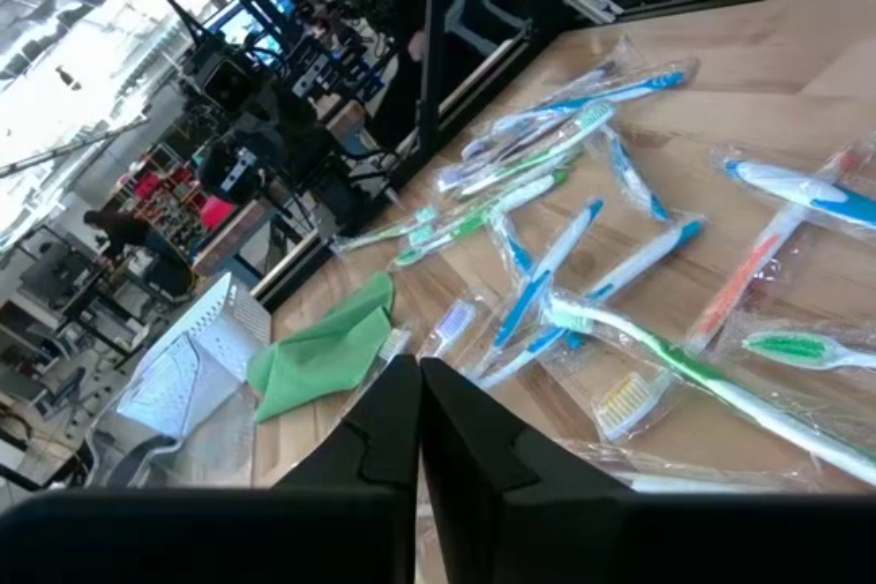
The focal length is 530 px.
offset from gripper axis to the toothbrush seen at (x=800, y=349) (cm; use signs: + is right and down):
[16.2, 3.7]
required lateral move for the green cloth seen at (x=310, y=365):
left
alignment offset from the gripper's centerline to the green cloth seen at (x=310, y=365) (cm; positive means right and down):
[-7.3, 17.4]
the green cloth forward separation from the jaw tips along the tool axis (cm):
34.5
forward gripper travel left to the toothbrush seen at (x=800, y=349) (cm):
9.5
